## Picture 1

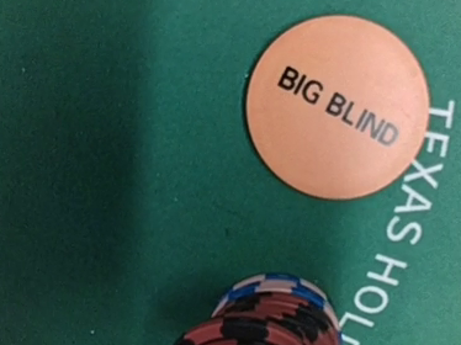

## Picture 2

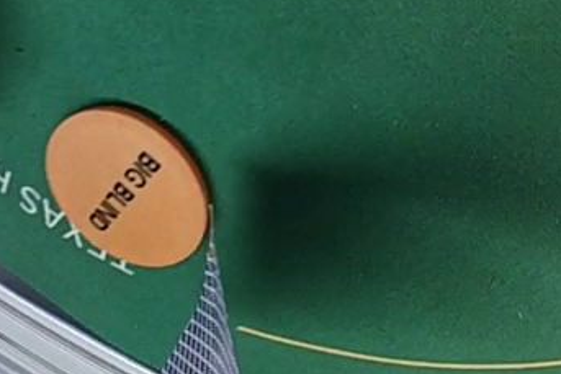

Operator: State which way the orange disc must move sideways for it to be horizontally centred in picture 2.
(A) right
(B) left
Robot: A
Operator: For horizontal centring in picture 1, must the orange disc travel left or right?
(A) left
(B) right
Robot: A
